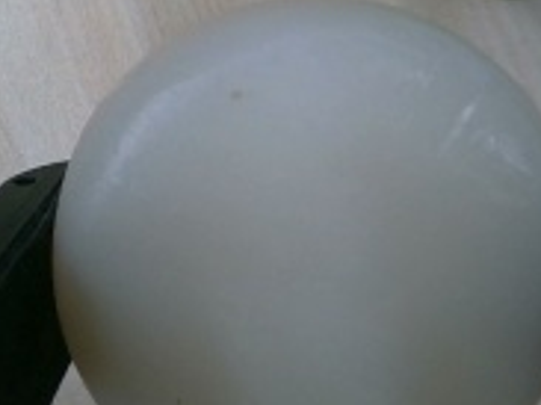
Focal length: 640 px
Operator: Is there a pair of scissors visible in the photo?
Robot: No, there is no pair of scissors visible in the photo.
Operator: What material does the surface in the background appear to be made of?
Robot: It appears to be made of light-coloured wood or a wood-like laminate.
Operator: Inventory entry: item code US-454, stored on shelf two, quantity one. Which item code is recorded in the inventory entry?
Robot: US-454
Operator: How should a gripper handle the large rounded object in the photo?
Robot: It should close slowly around opposite sides with gentle, even pressure, as the smooth, curved surface may slip.
Operator: What is the depth value of the spot at <320, 255> in centimeters? No need to be exact.
Robot: That's 7 cm.
